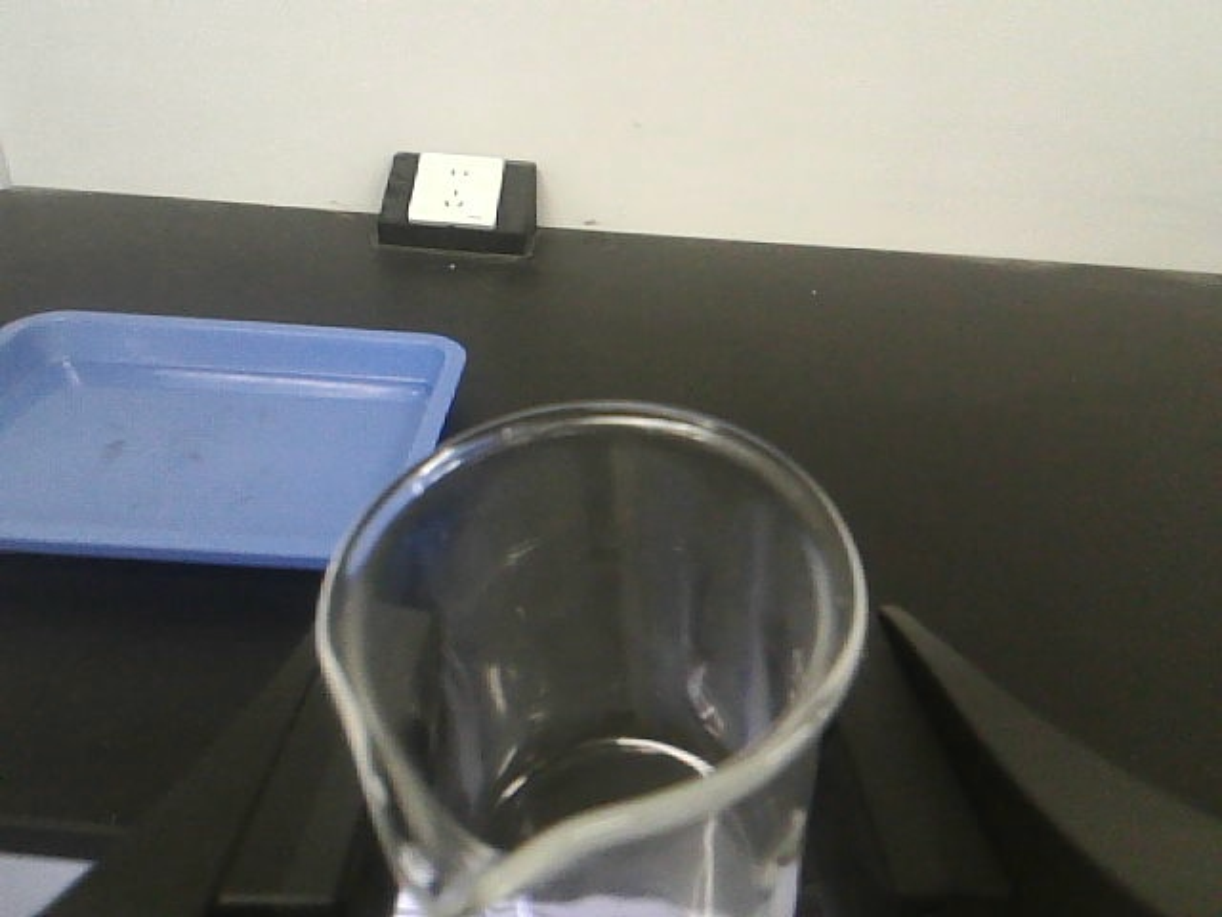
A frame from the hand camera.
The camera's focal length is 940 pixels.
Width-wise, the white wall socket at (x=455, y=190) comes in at 3 inches.
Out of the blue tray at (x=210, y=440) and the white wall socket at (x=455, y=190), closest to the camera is the blue tray.
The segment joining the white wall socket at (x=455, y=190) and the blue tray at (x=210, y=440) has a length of 17 inches.
